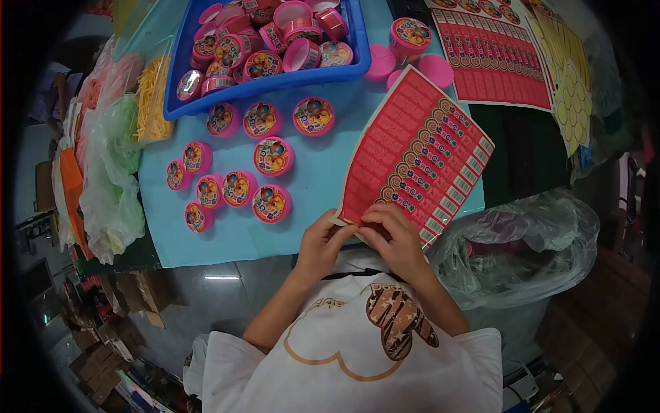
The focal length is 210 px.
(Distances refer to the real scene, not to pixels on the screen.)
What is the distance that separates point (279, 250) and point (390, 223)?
216mm

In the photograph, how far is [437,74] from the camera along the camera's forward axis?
0.27 m

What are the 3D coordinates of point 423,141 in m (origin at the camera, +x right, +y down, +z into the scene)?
(0.134, -0.111, 0.298)

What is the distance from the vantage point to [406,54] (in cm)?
25.1

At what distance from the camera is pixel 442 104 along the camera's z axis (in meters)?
0.27

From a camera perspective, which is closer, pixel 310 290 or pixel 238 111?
pixel 310 290

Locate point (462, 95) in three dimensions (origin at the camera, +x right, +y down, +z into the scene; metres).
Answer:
(0.226, -0.211, 0.288)

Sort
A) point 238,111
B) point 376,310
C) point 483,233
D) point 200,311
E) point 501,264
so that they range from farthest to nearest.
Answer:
point 200,311
point 501,264
point 483,233
point 238,111
point 376,310

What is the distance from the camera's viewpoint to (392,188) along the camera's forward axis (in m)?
0.32

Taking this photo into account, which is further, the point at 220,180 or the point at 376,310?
the point at 220,180

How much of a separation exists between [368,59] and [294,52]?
0.14 metres

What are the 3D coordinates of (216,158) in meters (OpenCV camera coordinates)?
(-0.234, -0.103, 0.349)

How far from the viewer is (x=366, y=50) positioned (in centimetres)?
22.3

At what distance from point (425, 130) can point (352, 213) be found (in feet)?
0.58

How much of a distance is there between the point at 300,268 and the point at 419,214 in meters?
0.21

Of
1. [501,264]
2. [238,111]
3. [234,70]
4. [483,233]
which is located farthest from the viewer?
[501,264]

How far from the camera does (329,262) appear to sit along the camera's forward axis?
0.916 feet

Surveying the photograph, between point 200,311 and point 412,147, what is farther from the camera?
point 200,311

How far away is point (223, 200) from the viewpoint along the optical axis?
0.34 metres

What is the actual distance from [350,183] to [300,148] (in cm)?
11.3

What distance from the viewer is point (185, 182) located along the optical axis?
1.126 feet

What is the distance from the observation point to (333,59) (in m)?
0.27

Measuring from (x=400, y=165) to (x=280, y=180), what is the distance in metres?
0.20
